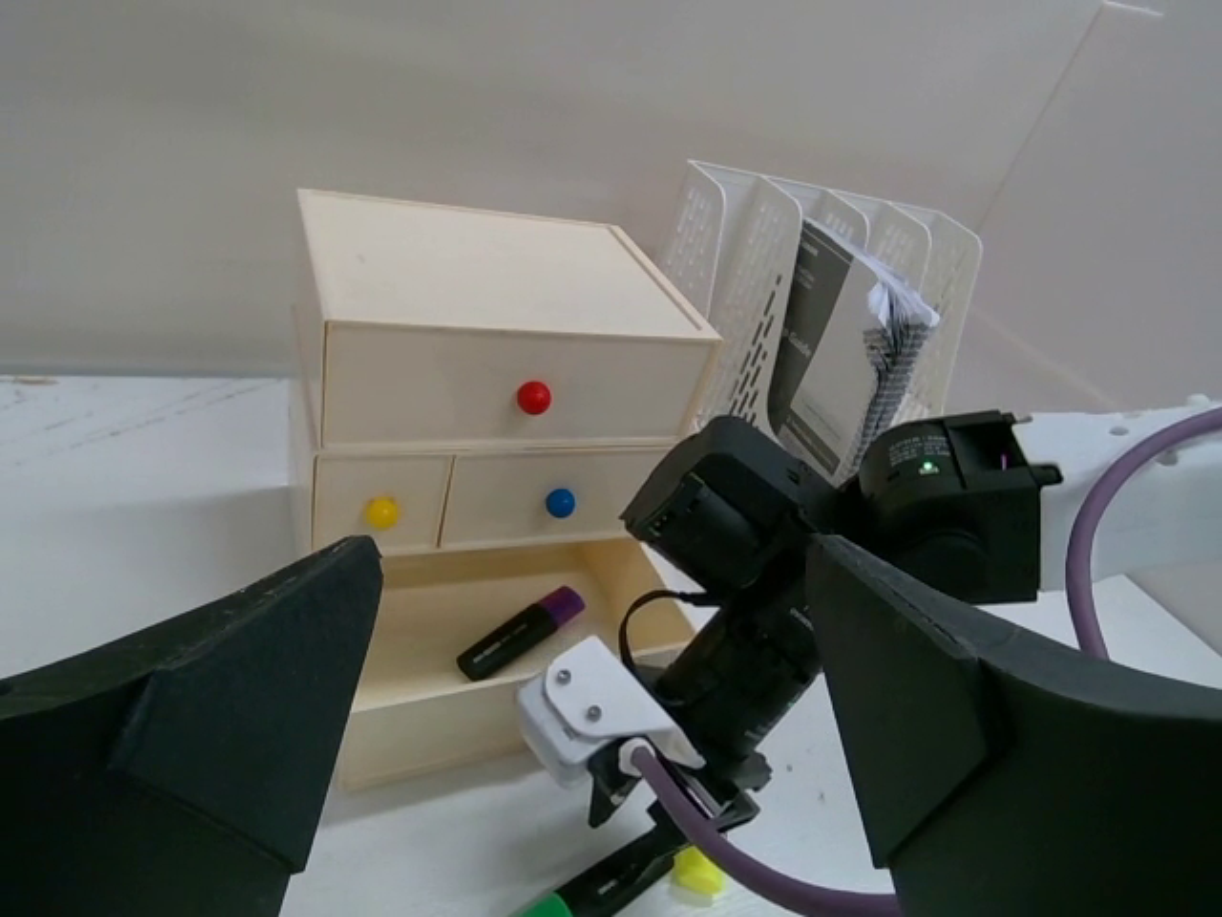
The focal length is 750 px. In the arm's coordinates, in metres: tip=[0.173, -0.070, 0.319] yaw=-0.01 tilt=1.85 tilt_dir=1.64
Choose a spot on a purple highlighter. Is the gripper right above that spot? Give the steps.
Purple highlighter: at (541, 619)
Going straight down, the gripper lands: below the image
Error right in the image ≈ 0.027 m
Error up in the image ≈ 0.263 m
Image right, in the arm's axes = (cos(yaw), sin(yaw)) = (cos(-0.01), sin(-0.01)) = (1.000, -0.010)
Image up, in the arm's axes = (-sin(yaw), cos(yaw)) = (0.010, 1.000)
Move = error right · image right + error up · image up = 0.027 · (1.000, -0.010) + 0.263 · (0.010, 1.000) = (0.030, 0.263) m
Goal = tip + move = (0.173, -0.070) + (0.030, 0.263) = (0.203, 0.193) m
Length of the move = √(0.030² + 0.263²) = 0.265 m
Lined up (within 0.02 m)? 0.265 ≥ 0.02, so no
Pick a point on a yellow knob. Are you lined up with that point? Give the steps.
Yellow knob: at (379, 511)
Going straight down, the gripper lands: below the image
Error right in the image ≈ -0.084 m
Error up in the image ≈ 0.223 m
Image right, in the arm's axes = (cos(yaw), sin(yaw)) = (cos(-0.01), sin(-0.01)) = (1.000, -0.010)
Image up, in the arm's axes = (-sin(yaw), cos(yaw)) = (0.010, 1.000)
Move = error right · image right + error up · image up = -0.084 · (1.000, -0.010) + 0.223 · (0.010, 1.000) = (-0.082, 0.224) m
Goal = tip + move = (0.173, -0.070) + (-0.082, 0.224) = (0.091, 0.154) m
Length of the move = √((-0.082)² + 0.224²) = 0.239 m
Lined up (within 0.02 m)? 0.239 ≥ 0.02, so no
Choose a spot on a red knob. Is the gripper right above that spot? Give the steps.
Red knob: at (531, 396)
Going straight down, the gripper lands: below the image
Error right in the image ≈ -0.013 m
Error up in the image ≈ 0.250 m
Image right, in the arm's axes = (cos(yaw), sin(yaw)) = (cos(-0.01), sin(-0.01)) = (1.000, -0.010)
Image up, in the arm's axes = (-sin(yaw), cos(yaw)) = (0.010, 1.000)
Move = error right · image right + error up · image up = -0.013 · (1.000, -0.010) + 0.250 · (0.010, 1.000) = (-0.010, 0.250) m
Goal = tip + move = (0.173, -0.070) + (-0.010, 0.250) = (0.163, 0.180) m
Length of the move = √((-0.010)² + 0.250²) = 0.250 m
Lined up (within 0.02 m)? 0.250 ≥ 0.02, so no
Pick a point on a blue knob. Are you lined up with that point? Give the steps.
Blue knob: at (562, 501)
Going straight down, the gripper lands: below the image
Error right in the image ≈ 0.020 m
Error up in the image ≈ 0.267 m
Image right, in the arm's axes = (cos(yaw), sin(yaw)) = (cos(-0.01), sin(-0.01)) = (1.000, -0.010)
Image up, in the arm's axes = (-sin(yaw), cos(yaw)) = (0.010, 1.000)
Move = error right · image right + error up · image up = 0.020 · (1.000, -0.010) + 0.267 · (0.010, 1.000) = (0.023, 0.267) m
Goal = tip + move = (0.173, -0.070) + (0.023, 0.267) = (0.196, 0.197) m
Length of the move = √(0.023² + 0.267²) = 0.268 m
Lined up (within 0.02 m)? 0.268 ≥ 0.02, so no
